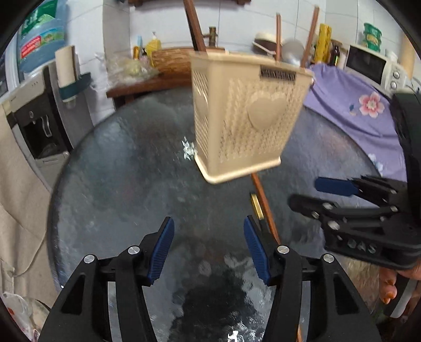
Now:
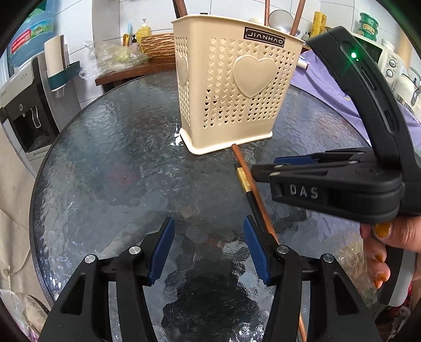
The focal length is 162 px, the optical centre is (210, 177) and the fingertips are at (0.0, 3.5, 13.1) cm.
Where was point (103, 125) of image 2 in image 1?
[117, 143]
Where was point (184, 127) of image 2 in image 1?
[200, 156]
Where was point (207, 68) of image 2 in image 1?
[225, 107]
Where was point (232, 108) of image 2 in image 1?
[245, 140]
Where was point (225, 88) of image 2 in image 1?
[240, 124]
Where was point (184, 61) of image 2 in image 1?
[203, 99]
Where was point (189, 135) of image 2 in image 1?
[205, 164]
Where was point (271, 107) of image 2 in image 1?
[280, 136]
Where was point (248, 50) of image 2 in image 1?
[262, 87]
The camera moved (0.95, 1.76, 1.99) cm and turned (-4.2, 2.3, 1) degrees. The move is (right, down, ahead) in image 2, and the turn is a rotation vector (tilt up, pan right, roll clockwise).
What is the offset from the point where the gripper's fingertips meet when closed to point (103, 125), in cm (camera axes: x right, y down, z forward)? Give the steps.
Match in image 1: (117, 143)
Lens distortion: too large to triangulate
Depth ≈ 23.7 cm
Right of the camera ≈ -19.4 cm
Down from the camera ≈ -9.3 cm
Offset = (right, down, depth) - fingertips = (-19.4, -9.3, 23.7) - (0.0, 3.5, 13.1) = (-19.4, -12.8, 10.6) cm
Is that point where the fingertips would close? no
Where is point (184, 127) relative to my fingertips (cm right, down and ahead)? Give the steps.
Match in image 1: (200, 156)
Lens distortion: too large to triangulate
Depth ≈ 20.6 cm
Right of the camera ≈ -3.4 cm
Down from the camera ≈ -6.6 cm
Offset = (right, down, depth) - fingertips = (-3.4, -6.6, 20.6) - (0.0, 3.5, 13.1) = (-3.4, -10.1, 7.5) cm
Is that point where the fingertips would close? no
